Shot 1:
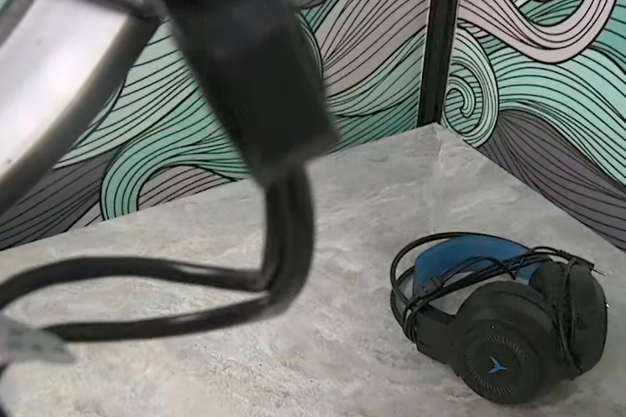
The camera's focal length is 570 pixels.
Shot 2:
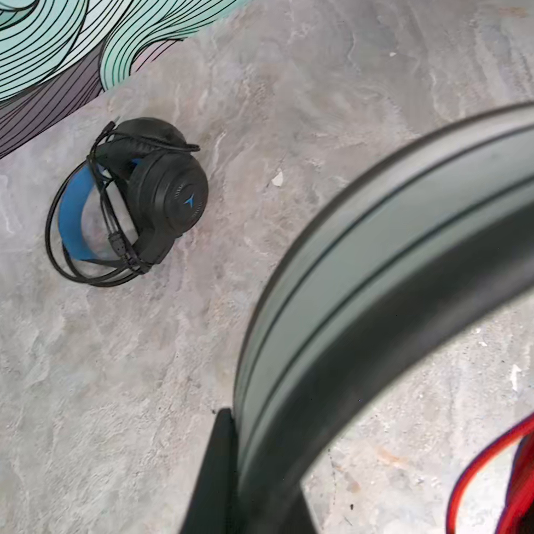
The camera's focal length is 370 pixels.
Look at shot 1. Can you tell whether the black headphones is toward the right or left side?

right

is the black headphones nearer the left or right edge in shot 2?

left

